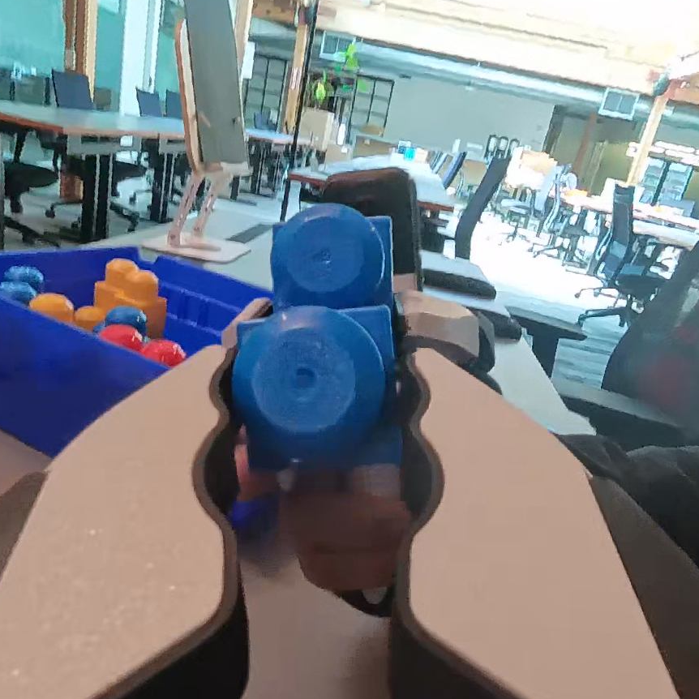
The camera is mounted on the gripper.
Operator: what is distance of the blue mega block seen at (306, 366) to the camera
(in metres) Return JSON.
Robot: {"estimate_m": 0.114}
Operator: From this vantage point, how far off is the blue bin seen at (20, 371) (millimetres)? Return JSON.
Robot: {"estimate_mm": 415}
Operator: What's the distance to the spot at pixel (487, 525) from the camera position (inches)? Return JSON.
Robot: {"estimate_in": 3.3}
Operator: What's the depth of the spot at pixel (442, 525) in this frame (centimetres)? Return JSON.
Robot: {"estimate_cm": 8.3}
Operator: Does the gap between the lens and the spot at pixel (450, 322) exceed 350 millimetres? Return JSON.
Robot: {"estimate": false}
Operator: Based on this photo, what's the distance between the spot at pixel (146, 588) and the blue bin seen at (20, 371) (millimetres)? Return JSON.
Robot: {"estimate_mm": 392}
